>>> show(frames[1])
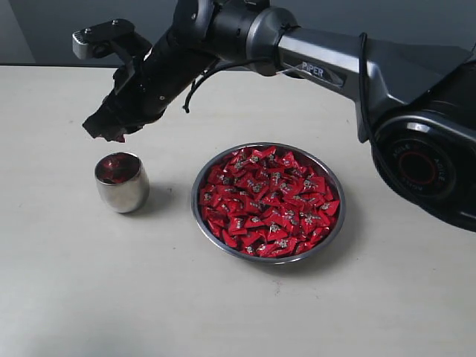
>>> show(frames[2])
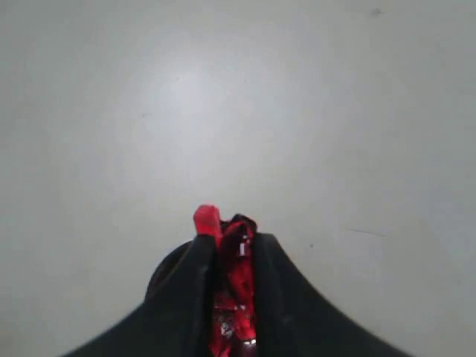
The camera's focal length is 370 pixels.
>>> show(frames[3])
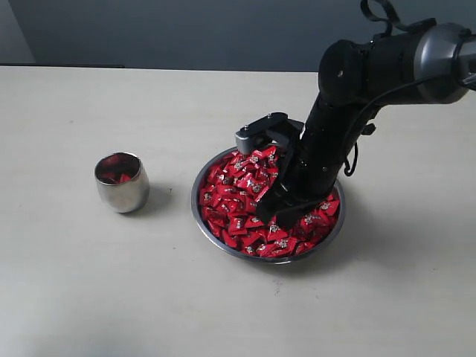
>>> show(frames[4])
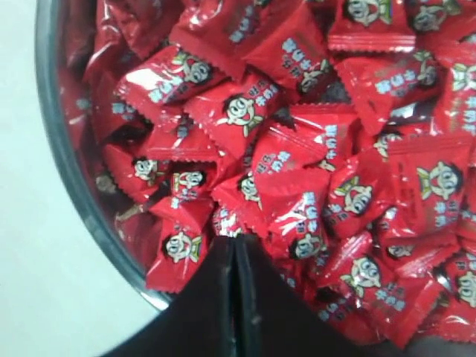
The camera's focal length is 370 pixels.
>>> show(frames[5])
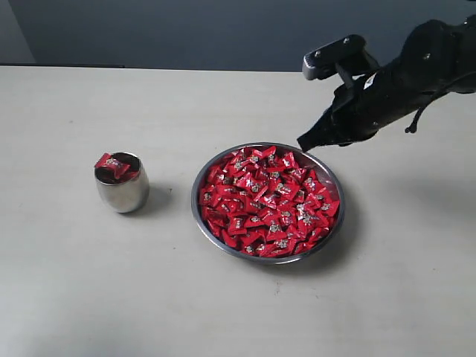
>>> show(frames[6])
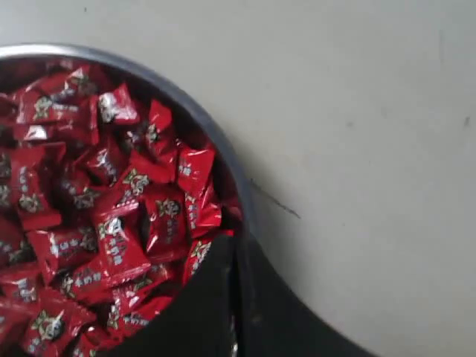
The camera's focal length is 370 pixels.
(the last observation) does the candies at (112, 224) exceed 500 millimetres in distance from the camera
no
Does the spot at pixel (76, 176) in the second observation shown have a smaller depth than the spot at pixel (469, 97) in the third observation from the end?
no
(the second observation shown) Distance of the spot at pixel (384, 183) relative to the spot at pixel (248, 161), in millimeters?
94 millimetres
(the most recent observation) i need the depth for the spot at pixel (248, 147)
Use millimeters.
239 millimetres
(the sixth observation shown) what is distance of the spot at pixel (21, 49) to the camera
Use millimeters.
207 millimetres
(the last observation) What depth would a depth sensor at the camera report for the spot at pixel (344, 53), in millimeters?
260 millimetres
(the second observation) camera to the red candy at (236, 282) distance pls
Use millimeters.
113 millimetres
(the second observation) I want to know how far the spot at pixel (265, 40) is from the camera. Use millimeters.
308 millimetres
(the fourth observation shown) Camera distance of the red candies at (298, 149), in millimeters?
146 millimetres
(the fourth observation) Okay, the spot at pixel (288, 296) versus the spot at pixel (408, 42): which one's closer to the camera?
the spot at pixel (288, 296)
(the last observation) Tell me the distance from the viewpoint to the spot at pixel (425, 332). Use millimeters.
222 millimetres
